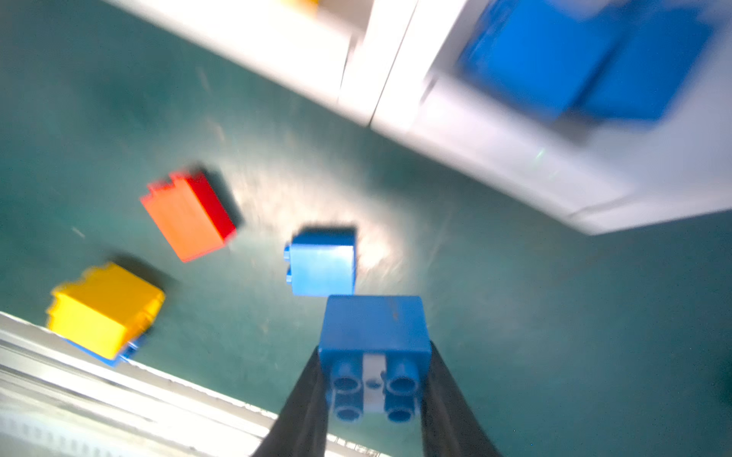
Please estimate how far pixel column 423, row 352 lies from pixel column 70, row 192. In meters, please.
Roughly 0.230 metres.

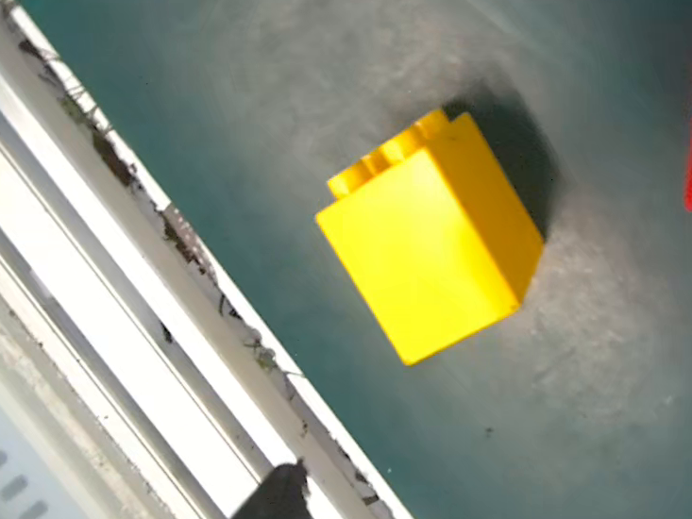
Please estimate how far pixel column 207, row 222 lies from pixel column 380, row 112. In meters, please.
Roughly 0.065 metres.

